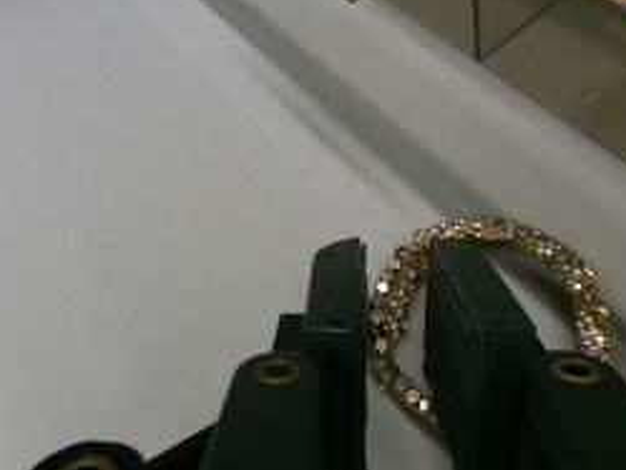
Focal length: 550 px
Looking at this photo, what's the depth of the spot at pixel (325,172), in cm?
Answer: 13.7 centimetres
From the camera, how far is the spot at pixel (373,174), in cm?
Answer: 13.4 centimetres
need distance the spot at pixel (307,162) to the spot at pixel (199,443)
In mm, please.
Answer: 86 millimetres
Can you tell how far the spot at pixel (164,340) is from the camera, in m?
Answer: 0.124 metres
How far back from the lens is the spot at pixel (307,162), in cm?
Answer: 14.0 centimetres
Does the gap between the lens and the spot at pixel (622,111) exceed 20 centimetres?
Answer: no
